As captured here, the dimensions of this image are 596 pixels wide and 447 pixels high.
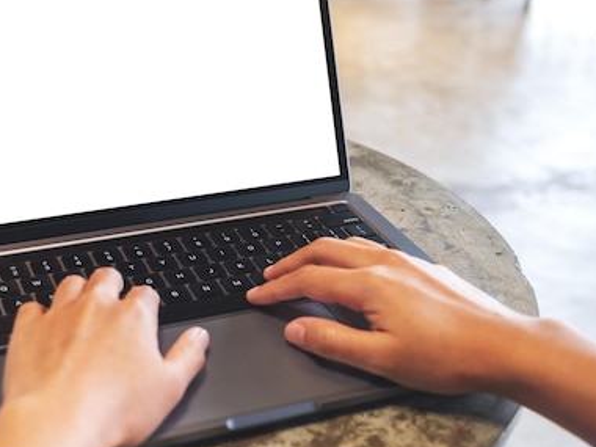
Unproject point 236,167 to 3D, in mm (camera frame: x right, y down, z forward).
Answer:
(-59, -53, 895)

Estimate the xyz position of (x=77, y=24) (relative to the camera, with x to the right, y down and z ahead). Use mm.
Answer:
(-197, -178, 831)

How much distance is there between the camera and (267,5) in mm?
904

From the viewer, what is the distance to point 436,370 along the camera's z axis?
26.1 inches

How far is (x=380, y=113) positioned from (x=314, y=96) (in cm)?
233

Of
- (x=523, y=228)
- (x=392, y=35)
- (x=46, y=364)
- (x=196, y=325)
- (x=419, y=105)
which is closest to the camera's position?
(x=46, y=364)

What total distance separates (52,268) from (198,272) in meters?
0.12

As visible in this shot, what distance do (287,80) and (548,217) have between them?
176 centimetres

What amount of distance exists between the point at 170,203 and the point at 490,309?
1.03 feet

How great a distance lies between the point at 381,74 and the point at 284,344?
3.01 m

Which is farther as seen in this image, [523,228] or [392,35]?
[392,35]

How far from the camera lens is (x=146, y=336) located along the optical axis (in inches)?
25.3

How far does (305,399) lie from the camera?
65cm

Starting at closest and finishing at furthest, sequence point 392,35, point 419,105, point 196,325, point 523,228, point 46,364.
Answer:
point 46,364
point 196,325
point 523,228
point 419,105
point 392,35

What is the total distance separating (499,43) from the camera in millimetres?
4024

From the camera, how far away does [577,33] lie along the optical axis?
13.7ft

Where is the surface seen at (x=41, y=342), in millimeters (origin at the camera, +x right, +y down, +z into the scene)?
(-170, 79, 622)

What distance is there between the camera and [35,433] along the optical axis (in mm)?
547

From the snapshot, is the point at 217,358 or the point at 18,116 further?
the point at 18,116

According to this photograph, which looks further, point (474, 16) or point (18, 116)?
point (474, 16)

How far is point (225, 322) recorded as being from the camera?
2.37 feet

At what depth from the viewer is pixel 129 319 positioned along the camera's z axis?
2.14 feet

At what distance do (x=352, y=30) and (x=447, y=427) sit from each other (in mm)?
3641
